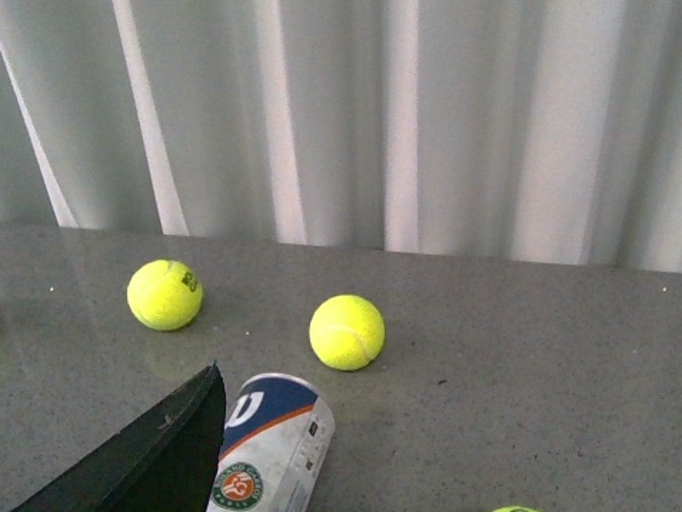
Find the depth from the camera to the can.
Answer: Roughly 37.0 centimeters.
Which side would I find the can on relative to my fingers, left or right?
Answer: Left.
